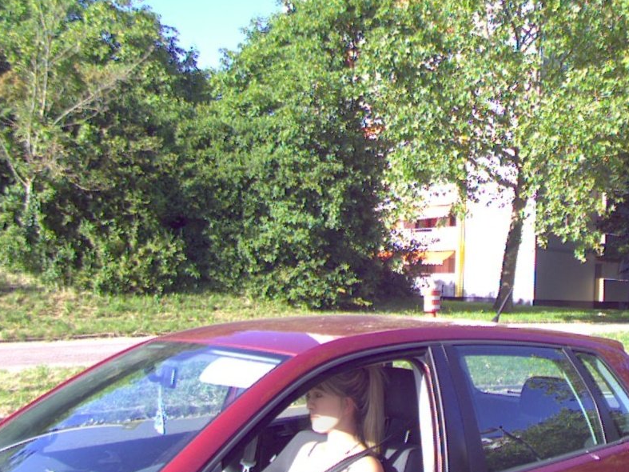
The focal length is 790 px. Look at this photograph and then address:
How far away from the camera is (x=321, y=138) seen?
23.4m

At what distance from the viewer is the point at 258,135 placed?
2372 centimetres

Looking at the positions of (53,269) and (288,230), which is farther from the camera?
(288,230)

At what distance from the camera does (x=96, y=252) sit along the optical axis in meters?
20.5

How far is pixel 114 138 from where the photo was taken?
2071 centimetres

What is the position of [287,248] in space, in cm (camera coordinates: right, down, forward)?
(-74, 34, 2252)

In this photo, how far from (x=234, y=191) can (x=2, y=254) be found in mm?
6374

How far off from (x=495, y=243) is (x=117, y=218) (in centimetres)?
2991

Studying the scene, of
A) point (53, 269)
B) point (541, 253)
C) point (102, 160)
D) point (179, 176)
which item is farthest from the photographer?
point (541, 253)

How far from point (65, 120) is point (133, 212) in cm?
277

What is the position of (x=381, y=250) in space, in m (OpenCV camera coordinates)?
(2.08, 0.44, 24.33)

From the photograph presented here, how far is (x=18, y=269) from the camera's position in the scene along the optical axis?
1968 cm

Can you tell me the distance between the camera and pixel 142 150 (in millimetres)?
23022

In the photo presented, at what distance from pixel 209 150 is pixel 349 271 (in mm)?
5177

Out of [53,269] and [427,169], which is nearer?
[53,269]

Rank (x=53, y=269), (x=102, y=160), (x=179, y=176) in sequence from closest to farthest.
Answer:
(x=53, y=269) → (x=102, y=160) → (x=179, y=176)

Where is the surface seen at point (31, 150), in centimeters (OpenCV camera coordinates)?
(-684, -198, 1997)

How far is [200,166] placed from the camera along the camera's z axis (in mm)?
22450

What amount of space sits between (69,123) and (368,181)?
8.53m

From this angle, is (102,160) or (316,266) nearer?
(102,160)

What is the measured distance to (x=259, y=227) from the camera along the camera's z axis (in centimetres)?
2218

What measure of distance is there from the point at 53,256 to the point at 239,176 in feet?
17.9

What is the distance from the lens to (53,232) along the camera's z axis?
65.2 feet
